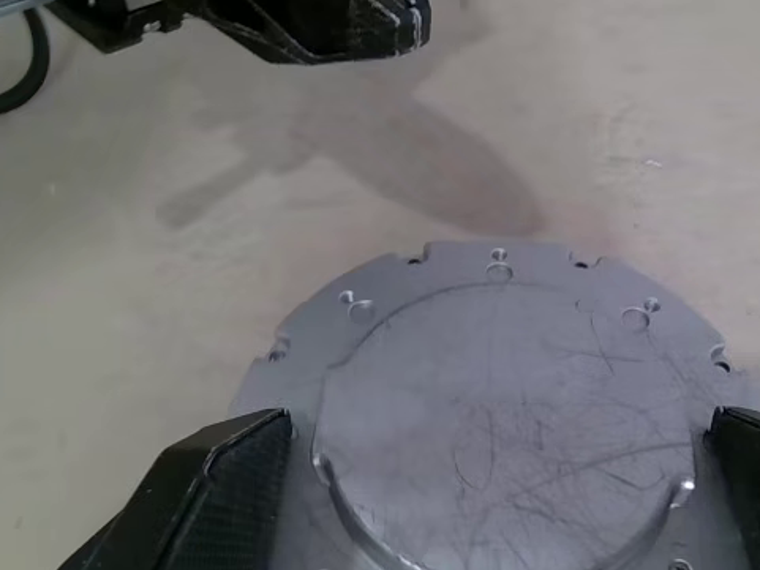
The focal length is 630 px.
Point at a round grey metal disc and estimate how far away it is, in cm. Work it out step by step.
Position in the image: (506, 531)
Edge pixels: (282, 512), (720, 484)
Apparent size = √((720 − 282)² + (512 − 484)²) = 439 px
True size ≈ 6.6 cm
Depth = focal length × true size ÷ apparent size = 630 × 6.6 ÷ 439 = 9.5 cm
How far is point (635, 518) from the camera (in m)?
0.088
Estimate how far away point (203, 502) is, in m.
0.067
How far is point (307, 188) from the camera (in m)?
0.181
